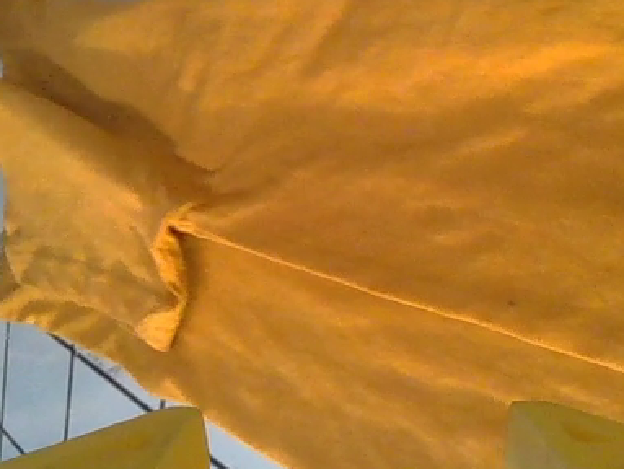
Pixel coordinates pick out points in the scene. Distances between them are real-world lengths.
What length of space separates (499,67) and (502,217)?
44 millimetres

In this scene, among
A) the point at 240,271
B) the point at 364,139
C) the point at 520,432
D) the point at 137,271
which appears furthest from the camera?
the point at 137,271

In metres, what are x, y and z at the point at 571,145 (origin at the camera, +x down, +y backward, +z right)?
(-0.025, -0.176, 0.073)

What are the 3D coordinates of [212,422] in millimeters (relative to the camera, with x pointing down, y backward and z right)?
(86, -300, -45)

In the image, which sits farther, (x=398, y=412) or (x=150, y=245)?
(x=150, y=245)

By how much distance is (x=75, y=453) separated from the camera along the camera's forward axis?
3.06 inches

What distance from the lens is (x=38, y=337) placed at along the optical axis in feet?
1.452

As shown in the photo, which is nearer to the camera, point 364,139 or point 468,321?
point 468,321

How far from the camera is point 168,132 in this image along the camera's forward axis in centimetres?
29.3

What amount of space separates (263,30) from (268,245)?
8.4cm

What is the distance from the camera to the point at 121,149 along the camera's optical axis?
0.305 m

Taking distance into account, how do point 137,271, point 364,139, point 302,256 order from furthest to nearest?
point 137,271 > point 302,256 > point 364,139

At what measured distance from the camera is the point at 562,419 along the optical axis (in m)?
0.082

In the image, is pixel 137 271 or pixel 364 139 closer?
pixel 364 139

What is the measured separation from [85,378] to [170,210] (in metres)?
0.173

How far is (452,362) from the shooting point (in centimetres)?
20.8

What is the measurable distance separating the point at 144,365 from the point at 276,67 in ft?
0.570

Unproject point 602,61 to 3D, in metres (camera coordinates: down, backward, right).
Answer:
(-0.046, -0.165, 0.077)

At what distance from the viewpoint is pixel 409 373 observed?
0.220 metres

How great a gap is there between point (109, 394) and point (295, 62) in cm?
23.5

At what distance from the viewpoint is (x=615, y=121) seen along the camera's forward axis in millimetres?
168

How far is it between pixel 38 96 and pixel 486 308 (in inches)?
10.54

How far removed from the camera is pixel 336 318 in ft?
0.796
